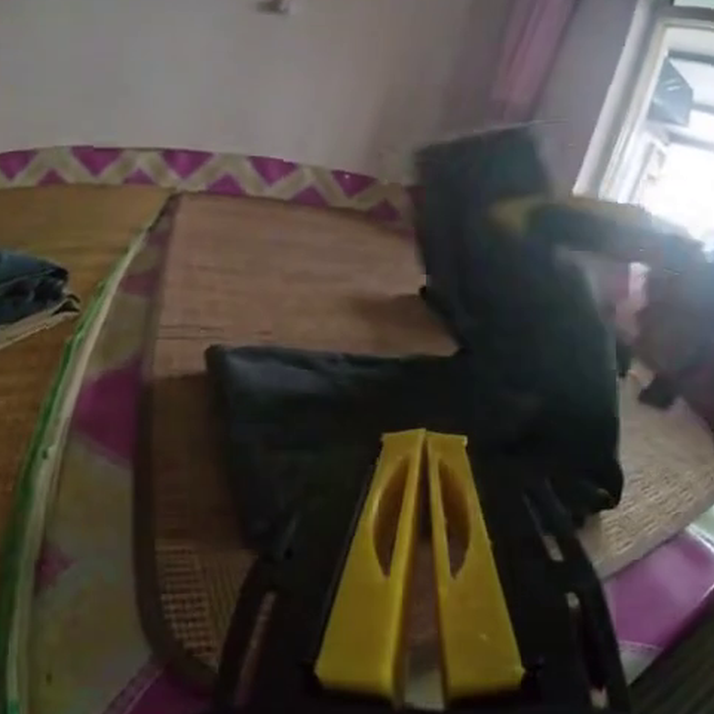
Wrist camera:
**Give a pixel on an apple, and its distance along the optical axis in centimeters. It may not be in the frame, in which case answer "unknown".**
unknown

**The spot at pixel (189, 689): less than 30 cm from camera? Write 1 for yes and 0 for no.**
1

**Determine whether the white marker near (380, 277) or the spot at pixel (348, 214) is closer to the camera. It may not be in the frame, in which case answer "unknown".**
unknown

